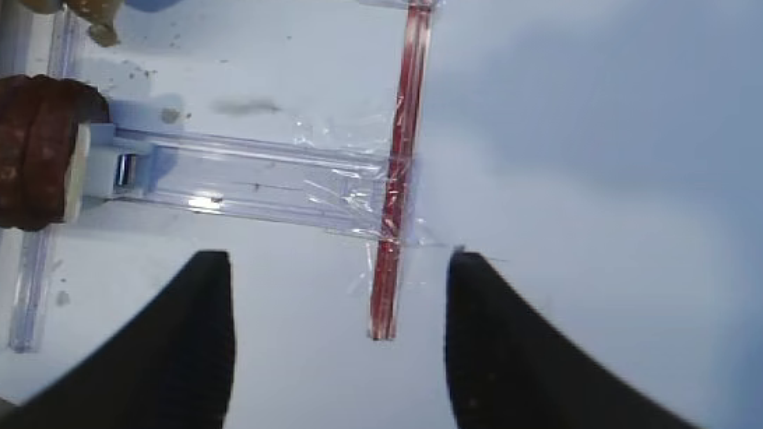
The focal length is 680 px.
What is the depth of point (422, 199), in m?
0.313
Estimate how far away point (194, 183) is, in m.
0.321
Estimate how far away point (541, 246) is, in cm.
30.9
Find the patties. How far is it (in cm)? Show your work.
Position in the image: (23, 153)
Edge pixels: (1, 226), (51, 77)
Apparent span = √((51 - 1)² + (226 - 77)²) = 157 px
Actual span ≈ 6.4 cm
Distance = focal length × actual span / apparent span = 680 × 6.4 / 157 = 27.7 cm
